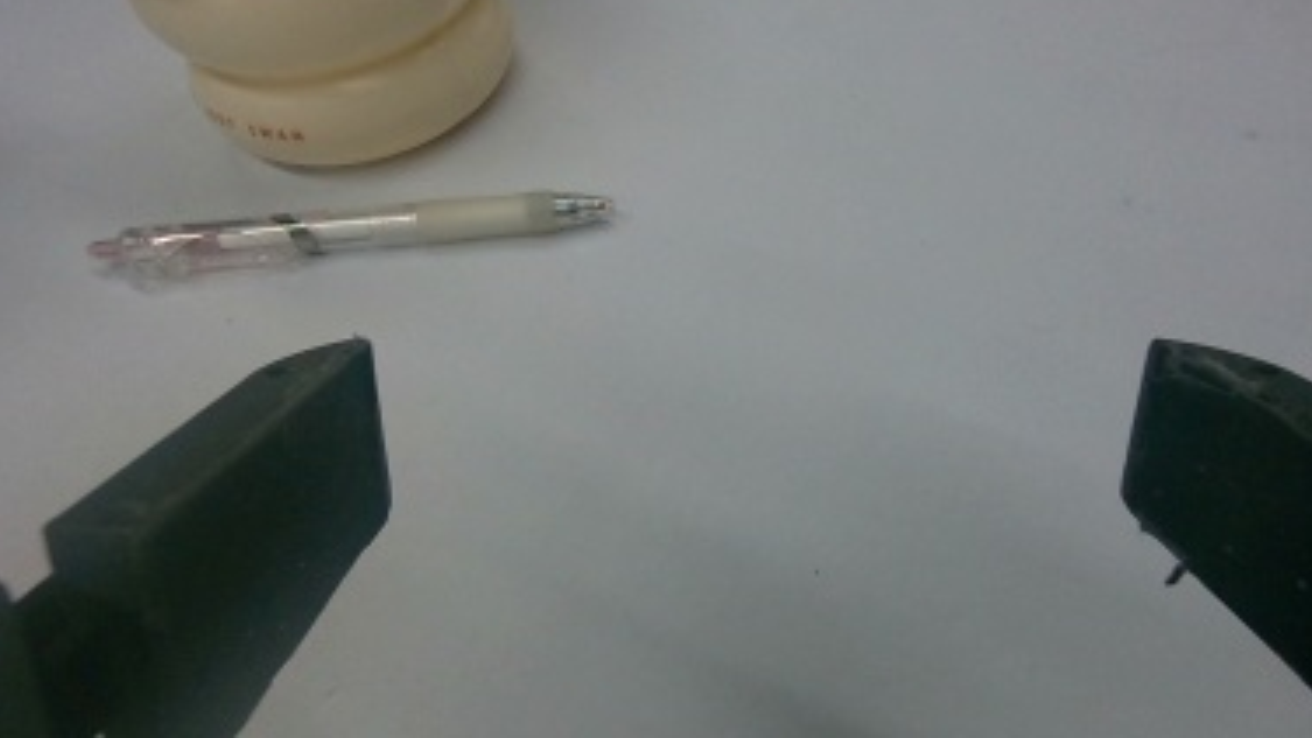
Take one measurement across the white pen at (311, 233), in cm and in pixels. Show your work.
Physical size ≈ 14.3 cm
Opposite edges: (104, 259), (604, 198)
Apparent size = √((604 - 104)² + (259 - 198)²) = 504 px
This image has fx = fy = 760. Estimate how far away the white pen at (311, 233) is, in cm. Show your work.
Depth = focal length × physical size / apparent size = 760 × 14.3 / 504 = 21.6 cm
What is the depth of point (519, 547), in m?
0.156
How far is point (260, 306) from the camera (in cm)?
20.2
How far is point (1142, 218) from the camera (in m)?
0.199
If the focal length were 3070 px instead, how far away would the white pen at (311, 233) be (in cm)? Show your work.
Depth = focal length × physical size / apparent size = 3070 × 14.3 / 504 = 87.1 cm
